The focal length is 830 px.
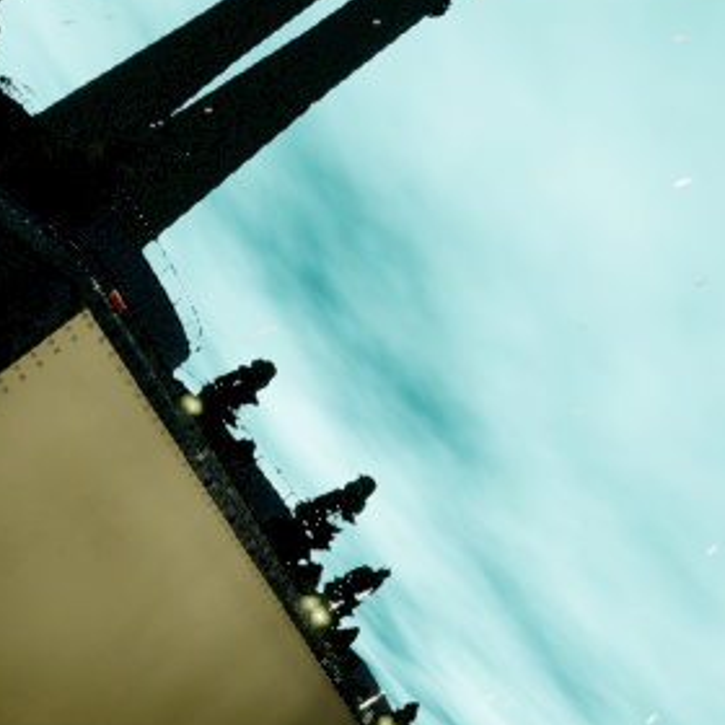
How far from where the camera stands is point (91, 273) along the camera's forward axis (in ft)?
15.6

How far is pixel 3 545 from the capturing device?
4.96 m

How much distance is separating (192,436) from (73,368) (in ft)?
3.65

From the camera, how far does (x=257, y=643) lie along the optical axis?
7.18 metres

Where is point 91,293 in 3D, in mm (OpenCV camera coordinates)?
(-1522, -341, 4726)

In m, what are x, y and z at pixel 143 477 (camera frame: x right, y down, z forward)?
(-1.50, 0.80, 5.51)

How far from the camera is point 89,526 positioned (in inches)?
211

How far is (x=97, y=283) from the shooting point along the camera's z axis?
4.74m

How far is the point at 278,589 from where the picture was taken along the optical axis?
7.02 metres

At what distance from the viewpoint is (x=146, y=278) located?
4706 cm

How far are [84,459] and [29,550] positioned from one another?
2.31 ft

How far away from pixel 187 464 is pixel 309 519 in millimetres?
52886

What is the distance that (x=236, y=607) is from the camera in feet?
22.2

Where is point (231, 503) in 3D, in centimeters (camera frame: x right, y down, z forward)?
(-101, 110, 617)

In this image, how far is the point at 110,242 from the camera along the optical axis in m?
45.7
